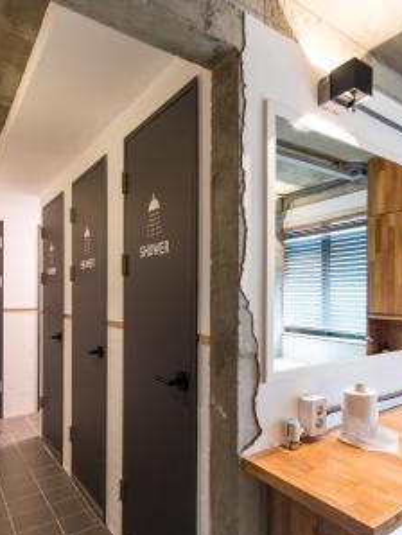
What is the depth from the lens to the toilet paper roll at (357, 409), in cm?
139.5
